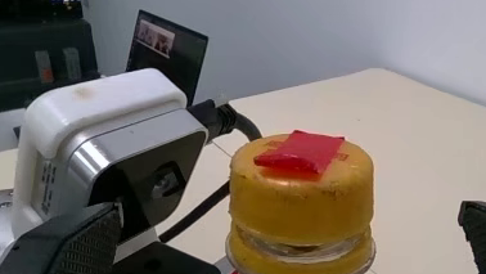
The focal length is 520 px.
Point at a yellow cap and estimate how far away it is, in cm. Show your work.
Pixel: (279, 207)
Opposite edges: (230, 209), (372, 209)
Size in the image = 372 - 230 = 142 px
True size: about 2.6 cm
Distance from the camera = focal length * true size / size in the image = 520 * 2.6 / 142 = 9.5 cm
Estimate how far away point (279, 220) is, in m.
0.088
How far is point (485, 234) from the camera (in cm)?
9.3
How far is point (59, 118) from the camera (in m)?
0.127
